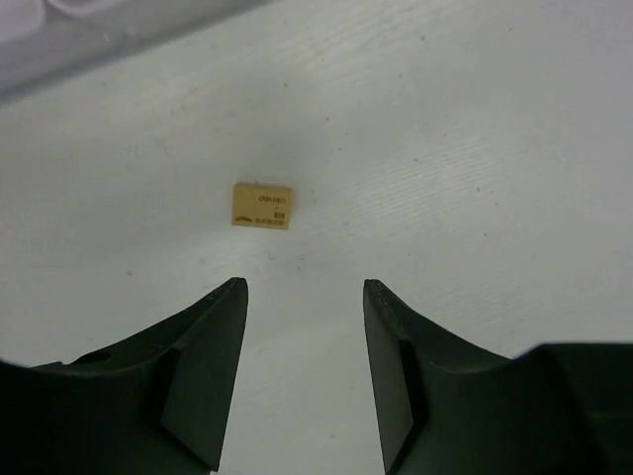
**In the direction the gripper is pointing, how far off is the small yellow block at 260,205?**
Approx. 7.0 cm.

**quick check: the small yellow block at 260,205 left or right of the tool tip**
Left.

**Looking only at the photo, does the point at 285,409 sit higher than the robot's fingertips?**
No.

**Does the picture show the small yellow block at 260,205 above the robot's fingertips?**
Yes.

